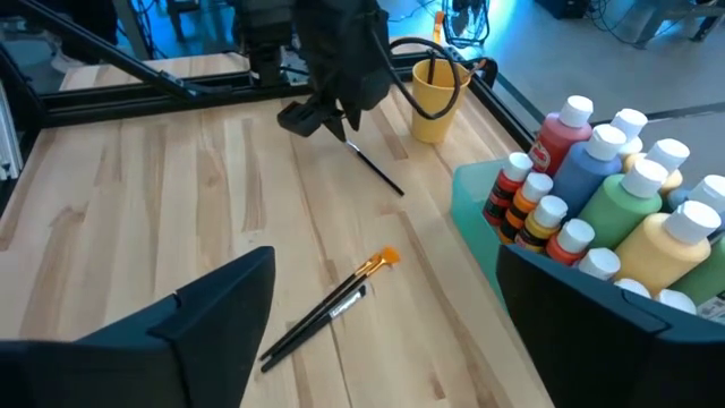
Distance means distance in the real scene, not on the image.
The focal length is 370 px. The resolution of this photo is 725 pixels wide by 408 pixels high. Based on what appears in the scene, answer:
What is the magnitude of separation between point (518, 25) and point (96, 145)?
10.443 ft

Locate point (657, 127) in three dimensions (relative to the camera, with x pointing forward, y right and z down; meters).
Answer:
(2.054, 1.678, -0.412)

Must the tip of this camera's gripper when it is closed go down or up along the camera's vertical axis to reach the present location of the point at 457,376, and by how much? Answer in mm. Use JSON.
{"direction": "down", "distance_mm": 151}

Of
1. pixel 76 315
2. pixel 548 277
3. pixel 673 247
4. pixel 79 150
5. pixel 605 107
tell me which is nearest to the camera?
pixel 548 277

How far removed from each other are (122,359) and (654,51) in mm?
3608

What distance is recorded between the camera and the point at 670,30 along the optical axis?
9.389 ft

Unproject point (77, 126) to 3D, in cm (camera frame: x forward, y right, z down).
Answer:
(57.9, -44.8, -11.8)

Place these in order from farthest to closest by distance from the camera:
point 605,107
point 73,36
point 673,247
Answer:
point 605,107, point 73,36, point 673,247

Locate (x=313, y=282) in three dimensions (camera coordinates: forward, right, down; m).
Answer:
(0.414, -0.052, 0.092)

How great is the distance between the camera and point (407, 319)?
38.9 cm

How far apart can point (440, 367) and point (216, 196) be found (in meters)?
0.346

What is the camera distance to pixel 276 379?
0.345 m

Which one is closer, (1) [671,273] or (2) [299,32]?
(1) [671,273]

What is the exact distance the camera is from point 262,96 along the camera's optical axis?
2.095ft

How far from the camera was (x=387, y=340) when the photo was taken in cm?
37.4

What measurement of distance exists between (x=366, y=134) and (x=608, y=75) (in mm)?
2577

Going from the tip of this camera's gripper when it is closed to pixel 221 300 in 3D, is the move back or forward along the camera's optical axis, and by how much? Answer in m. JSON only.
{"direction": "back", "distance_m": 0.037}

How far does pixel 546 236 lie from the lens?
381mm

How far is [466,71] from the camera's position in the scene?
0.523 m

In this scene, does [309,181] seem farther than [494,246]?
Yes

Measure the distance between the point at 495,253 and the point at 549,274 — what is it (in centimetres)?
32.4

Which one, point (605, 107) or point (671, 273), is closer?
point (671, 273)

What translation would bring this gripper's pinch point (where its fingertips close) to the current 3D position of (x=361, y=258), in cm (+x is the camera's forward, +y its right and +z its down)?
(32.8, -0.8, 5.0)

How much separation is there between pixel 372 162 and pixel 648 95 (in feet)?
8.367

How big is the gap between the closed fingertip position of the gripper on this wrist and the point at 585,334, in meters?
0.051

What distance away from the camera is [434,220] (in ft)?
1.579

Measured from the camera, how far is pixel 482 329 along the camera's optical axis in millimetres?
385
